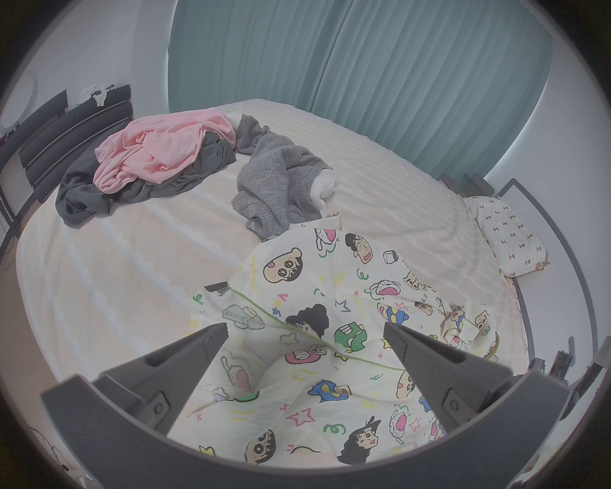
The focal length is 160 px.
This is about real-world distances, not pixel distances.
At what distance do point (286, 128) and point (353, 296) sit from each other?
67.1cm

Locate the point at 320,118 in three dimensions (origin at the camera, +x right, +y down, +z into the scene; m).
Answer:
(0.105, -0.791, 0.885)

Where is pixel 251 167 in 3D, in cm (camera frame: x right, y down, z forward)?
(-7.7, -11.2, 22.1)

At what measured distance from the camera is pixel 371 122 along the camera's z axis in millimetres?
1059

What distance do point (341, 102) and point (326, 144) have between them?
2.764 ft

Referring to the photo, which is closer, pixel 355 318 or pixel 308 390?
pixel 308 390

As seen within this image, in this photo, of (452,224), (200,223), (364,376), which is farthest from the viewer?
(452,224)

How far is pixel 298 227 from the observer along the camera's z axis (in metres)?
0.200

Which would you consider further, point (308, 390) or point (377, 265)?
point (377, 265)

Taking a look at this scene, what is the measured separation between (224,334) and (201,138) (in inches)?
13.32

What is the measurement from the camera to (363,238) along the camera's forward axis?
0.774ft

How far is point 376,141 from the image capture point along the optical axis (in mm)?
1158

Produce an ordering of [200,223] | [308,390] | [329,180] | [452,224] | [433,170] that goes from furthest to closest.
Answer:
[433,170]
[452,224]
[329,180]
[200,223]
[308,390]

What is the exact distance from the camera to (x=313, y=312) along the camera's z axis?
7.22 inches

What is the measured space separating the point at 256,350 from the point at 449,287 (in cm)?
41.8

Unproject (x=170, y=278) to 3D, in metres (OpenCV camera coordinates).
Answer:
(-0.167, 0.043, 0.169)

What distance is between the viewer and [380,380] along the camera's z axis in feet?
0.528

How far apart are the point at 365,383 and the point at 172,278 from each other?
0.887 feet

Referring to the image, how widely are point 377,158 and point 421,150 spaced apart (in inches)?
32.73

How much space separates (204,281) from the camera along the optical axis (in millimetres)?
183

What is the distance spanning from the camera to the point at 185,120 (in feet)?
0.748

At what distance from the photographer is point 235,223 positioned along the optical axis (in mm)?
245
